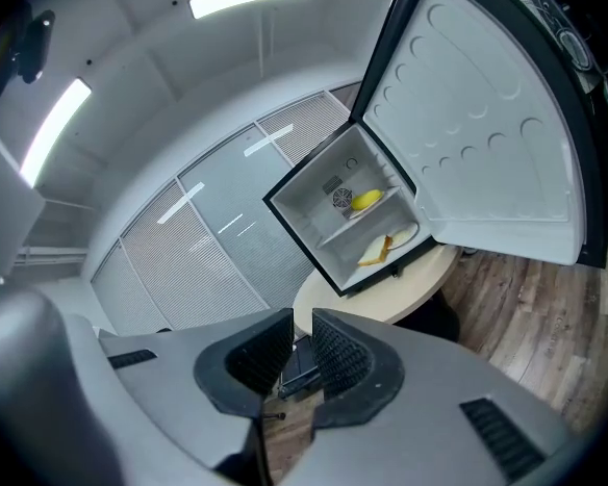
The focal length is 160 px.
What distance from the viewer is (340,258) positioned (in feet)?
2.184

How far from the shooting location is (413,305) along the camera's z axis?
0.327 metres

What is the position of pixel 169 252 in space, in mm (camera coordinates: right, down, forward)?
(-1432, 117, 1372)

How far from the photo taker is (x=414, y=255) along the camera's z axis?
46.2cm

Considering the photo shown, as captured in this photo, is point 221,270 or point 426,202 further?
point 221,270

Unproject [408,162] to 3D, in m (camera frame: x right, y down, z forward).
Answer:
(0.246, -0.185, 0.302)

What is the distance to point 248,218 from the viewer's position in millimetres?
1460

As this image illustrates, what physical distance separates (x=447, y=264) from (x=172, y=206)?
212.2 centimetres

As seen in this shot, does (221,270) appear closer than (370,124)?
No

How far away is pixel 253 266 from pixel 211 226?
0.584m

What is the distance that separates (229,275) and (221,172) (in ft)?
3.490

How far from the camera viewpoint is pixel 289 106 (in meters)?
1.507

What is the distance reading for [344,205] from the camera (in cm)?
63.2

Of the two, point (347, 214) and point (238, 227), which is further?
point (238, 227)

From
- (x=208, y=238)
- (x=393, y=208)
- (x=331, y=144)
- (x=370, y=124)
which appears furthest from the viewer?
(x=208, y=238)

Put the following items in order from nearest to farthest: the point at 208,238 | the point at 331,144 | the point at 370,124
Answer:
the point at 370,124, the point at 331,144, the point at 208,238

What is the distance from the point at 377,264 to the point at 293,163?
141.4cm

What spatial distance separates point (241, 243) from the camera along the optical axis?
4.765 ft

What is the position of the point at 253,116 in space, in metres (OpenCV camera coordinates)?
(-0.584, -1.463, 1.452)

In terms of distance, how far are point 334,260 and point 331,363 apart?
1.743 feet

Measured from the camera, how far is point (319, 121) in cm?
155.5

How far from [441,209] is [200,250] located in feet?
5.797

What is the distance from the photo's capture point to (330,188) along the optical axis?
0.633 metres
